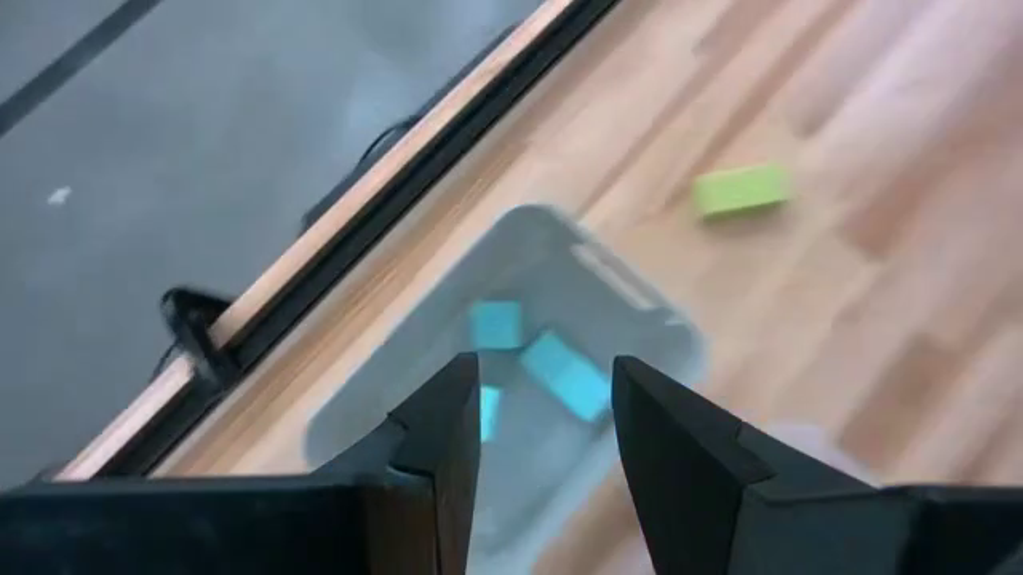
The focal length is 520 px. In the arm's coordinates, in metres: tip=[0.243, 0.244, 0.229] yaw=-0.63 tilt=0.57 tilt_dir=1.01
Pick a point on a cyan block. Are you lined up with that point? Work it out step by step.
Cyan block: pixel (555, 364)
Where the gripper would land: (547, 401)
Error right in the image ≈ 0.005 m
Error up in the image ≈ 0.024 m
Image right, in the arm's axes = (cos(yaw), sin(yaw)) = (cos(-0.63), sin(-0.63)) = (0.808, -0.589)
Image up, in the arm's axes = (-sin(yaw), cos(yaw)) = (0.589, 0.808)
Move = error right · image right + error up · image up = 0.005 · (0.808, -0.589) + 0.024 · (0.589, 0.808) = (0.018, 0.016) m
Goal = tip + move = (0.243, 0.244) + (0.018, 0.016) = (0.261, 0.260) m
Distance to move = √(0.018² + 0.016²) = 0.024 m
Lined up (within 0.02 m)? 0.024 ≥ 0.02, so no
